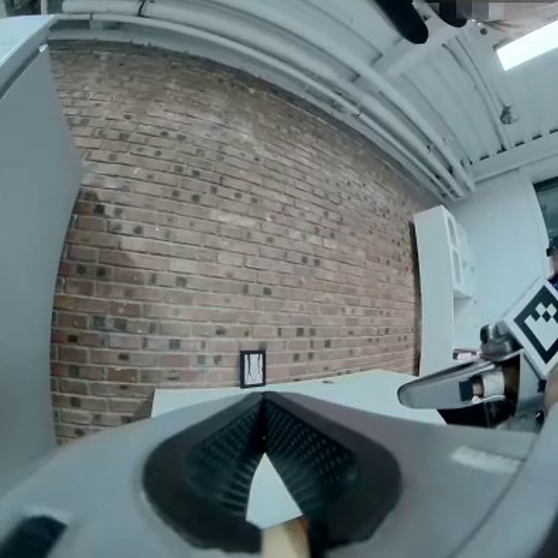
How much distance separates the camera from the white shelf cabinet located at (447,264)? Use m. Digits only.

1.230

